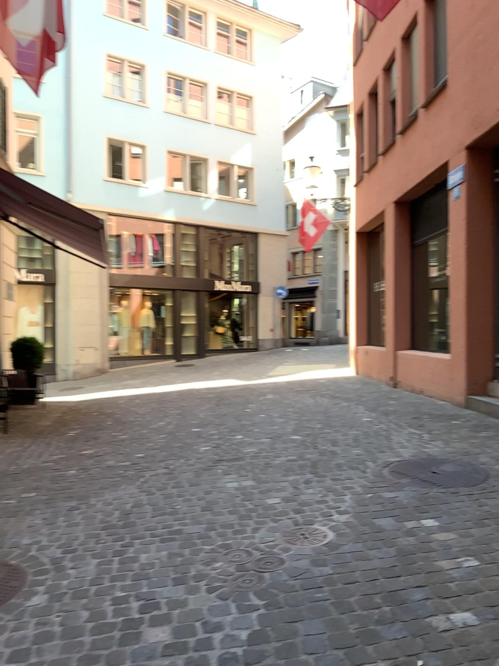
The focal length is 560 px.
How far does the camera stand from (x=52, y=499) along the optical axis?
3.88 m

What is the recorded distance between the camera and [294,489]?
149 inches

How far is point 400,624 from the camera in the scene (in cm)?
212

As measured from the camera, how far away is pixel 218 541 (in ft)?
9.77

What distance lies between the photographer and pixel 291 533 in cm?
303

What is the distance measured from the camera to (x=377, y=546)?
2.80 m

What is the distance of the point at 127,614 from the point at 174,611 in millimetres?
194

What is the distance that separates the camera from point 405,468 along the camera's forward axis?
13.5 feet

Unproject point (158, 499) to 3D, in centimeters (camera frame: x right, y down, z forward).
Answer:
(-61, 112, 371)

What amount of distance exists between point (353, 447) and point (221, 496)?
154 cm

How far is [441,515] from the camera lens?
124 inches

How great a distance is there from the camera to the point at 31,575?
8.87ft

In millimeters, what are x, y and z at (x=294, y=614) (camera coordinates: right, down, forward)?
(172, 1130, 2223)

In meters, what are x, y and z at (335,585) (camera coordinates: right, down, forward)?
(0.37, 1.11, 2.43)
